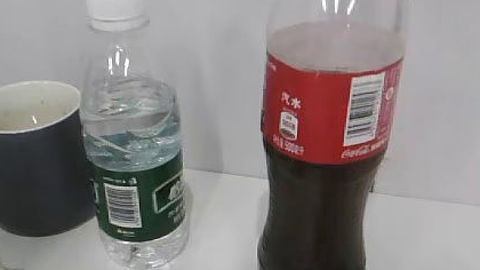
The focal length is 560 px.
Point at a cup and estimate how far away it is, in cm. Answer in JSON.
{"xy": [22, 139], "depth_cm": 35.4}
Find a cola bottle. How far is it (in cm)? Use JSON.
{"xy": [337, 18], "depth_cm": 23.2}
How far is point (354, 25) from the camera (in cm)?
23.1
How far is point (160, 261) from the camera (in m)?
0.356
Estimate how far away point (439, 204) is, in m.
0.398
